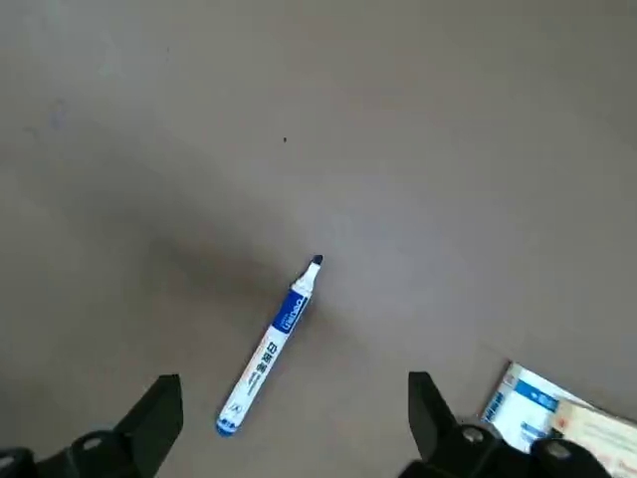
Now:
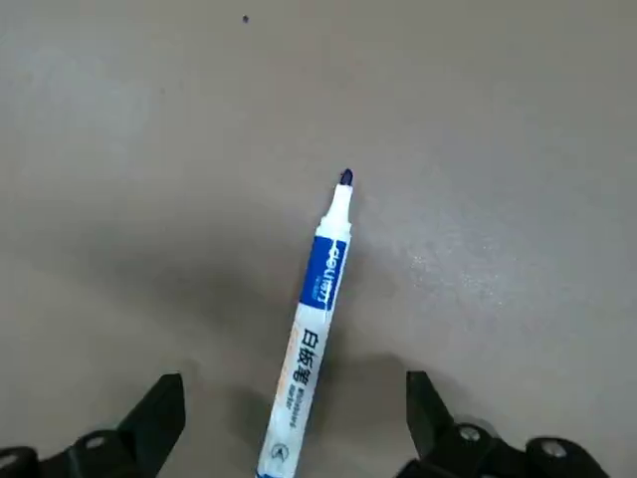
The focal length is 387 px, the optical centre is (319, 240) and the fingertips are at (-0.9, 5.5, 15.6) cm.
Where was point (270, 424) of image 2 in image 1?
[234, 391]
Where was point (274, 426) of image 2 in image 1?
[236, 393]
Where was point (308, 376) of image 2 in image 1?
[265, 368]
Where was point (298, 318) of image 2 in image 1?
[267, 334]
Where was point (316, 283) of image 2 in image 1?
[284, 317]
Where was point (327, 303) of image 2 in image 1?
[288, 330]
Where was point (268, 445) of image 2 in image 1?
[230, 403]
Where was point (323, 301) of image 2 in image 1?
[286, 328]
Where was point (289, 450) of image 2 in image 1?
[242, 408]
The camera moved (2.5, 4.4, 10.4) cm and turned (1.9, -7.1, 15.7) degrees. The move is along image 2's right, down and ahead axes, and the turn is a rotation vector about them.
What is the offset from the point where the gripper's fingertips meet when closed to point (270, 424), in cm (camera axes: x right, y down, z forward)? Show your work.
Match in image 1: (234, 391)
Lens distortion: small
Corrected for the turn = (234, 391) rotated by (-1.9, 7.1, -15.7) degrees = (327, 415)
Disparity in x = 327 - 270 = 57 px
Pixels from centre = 327 - 319 = 8 px
Depth = (focal length · move right - pixels from centre · move ahead) / disparity = (387 · 2.5 - 8 · 10.4) / 57 = (967.5 - 83.2) / 57 = 884.3 / 57 = 15.5 cm
Right of the camera = (x - centre x) · depth / focal length = (270 - 319) · 15.5 / 387 = -2.0 cm
Down from the camera = (y - centre y) · depth / focal length = (424 - 240) · 15.5 / 387 = 7.4 cm
Offset = (right, down, depth) - fingertips = (-2.0, 7.4, 15.5) - (-0.9, 5.5, 15.6) = (-1.1, 1.9, -0.1) cm
Is that point where the fingertips would close? no
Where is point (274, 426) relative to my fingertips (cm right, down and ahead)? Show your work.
Match in image 1: (236, 393)
Lens distortion: small
Corrected for the turn = (236, 393) rotated by (-1.9, 7.1, -15.7) degrees = (330, 416)
Disparity in x = 330 - 274 = 56 px
Pixels from centre = 330 - 319 = 11 px
Depth = (focal length · move right - pixels from centre · move ahead) / disparity = (387 · 2.5 - 11 · 10.4) / 56 = (967.5 - 114.4) / 56 = 853.1 / 56 = 15.2 cm
Right of the camera = (x - centre x) · depth / focal length = (274 - 319) · 15.2 / 387 = -1.8 cm
Down from the camera = (y - centre y) · depth / focal length = (426 - 240) · 15.2 / 387 = 7.3 cm
Offset = (right, down, depth) - fingertips = (-1.8, 7.3, 15.2) - (-0.9, 5.5, 15.6) = (-0.9, 1.8, -0.4) cm
Is that point where the fingertips would close? no
